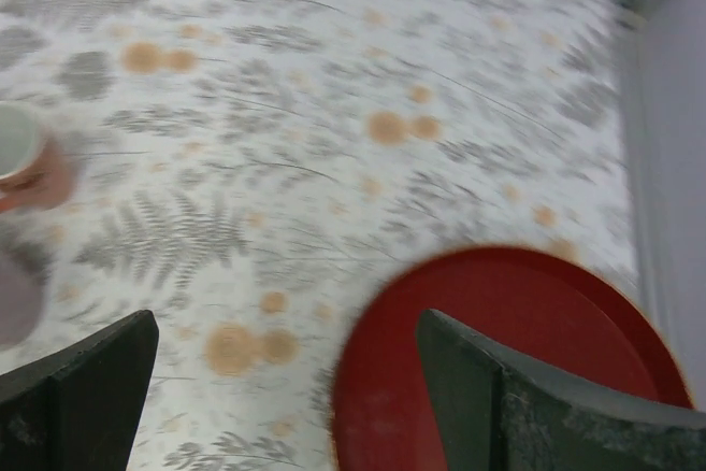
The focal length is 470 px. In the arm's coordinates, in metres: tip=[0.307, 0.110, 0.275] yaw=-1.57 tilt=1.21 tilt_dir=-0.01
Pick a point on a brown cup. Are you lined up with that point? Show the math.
Brown cup: at (3, 153)
Where the gripper would land, going straight down: (288, 387)
Gap right in the picture ≈ -0.219 m
Gap up in the picture ≈ 0.168 m
Picture right, in the arm's axes = (cos(yaw), sin(yaw)) = (cos(-1.57), sin(-1.57)) = (0.001, -1.000)
Picture up, in the arm's axes = (-sin(yaw), cos(yaw)) = (1.000, 0.001)
Move = gap right × picture right + gap up × picture up = -0.219 × (0.001, -1.000) + 0.168 × (1.000, 0.001) = (0.168, 0.219) m
Target = tip + move = (0.307, 0.110) + (0.168, 0.219) = (0.475, 0.329) m
Length of the move = √(0.168² + 0.219²) = 0.276 m
Lined up (within 0.02 m)? 0.276 ≥ 0.02, so no
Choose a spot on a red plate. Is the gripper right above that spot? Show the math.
Red plate: at (513, 290)
Where the gripper would land, going straight down: (288, 387)
Gap right in the picture ≈ 0.205 m
Gap up in the picture ≈ 0.083 m
Picture right, in the arm's axes = (cos(yaw), sin(yaw)) = (cos(-1.57), sin(-1.57)) = (0.001, -1.000)
Picture up, in the arm's axes = (-sin(yaw), cos(yaw)) = (1.000, 0.001)
Move = gap right × picture right + gap up × picture up = 0.205 × (0.001, -1.000) + 0.083 × (1.000, 0.001) = (0.083, -0.205) m
Target = tip + move = (0.307, 0.110) + (0.083, -0.205) = (0.390, -0.095) m
Length of the move = √(0.083² + (-0.205)²) = 0.221 m
Lined up (within 0.02 m)? 0.221 ≥ 0.02, so no
